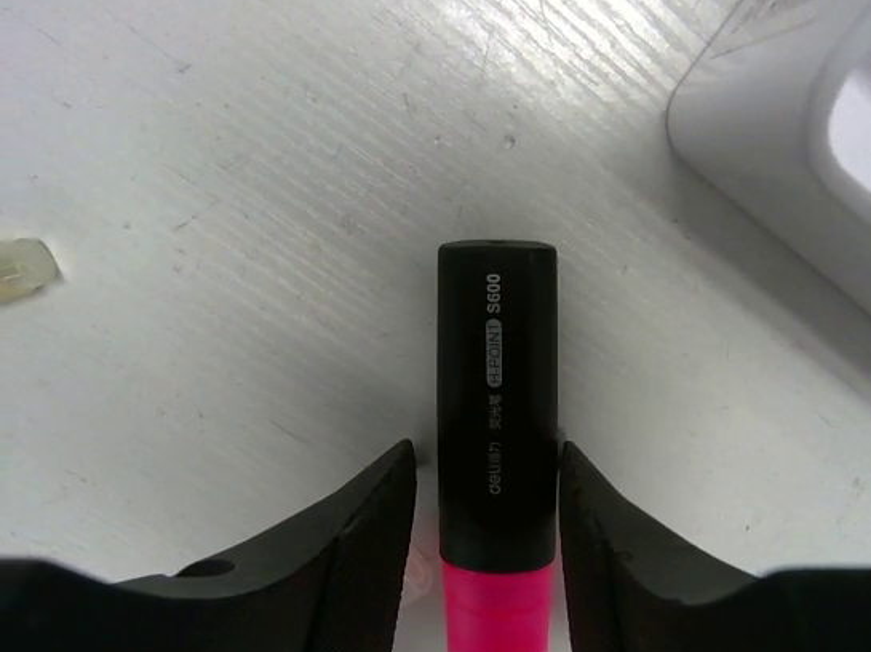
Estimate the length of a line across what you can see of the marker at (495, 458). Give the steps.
Real span ≈ 2.6 cm
Opposite edges: (438, 458), (556, 458)
Span in the image = 556 - 438 = 118 px
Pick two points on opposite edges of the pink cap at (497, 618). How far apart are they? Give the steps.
Real span ≈ 2.5 cm
Opposite edges: (447, 618), (549, 620)
Span in the image = √((549 - 447)² + (620 - 618)²) = 102 px
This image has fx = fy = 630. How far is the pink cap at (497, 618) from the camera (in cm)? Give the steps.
Depth = focal length · real span / span in the image = 630 · 2.5 / 102 = 15.4 cm
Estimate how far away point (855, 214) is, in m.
0.064
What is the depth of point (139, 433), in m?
0.150
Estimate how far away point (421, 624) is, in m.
0.170
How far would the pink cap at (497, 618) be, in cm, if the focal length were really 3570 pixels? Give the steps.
Depth = focal length · real span / span in the image = 3570 · 2.5 / 102 = 87.5 cm
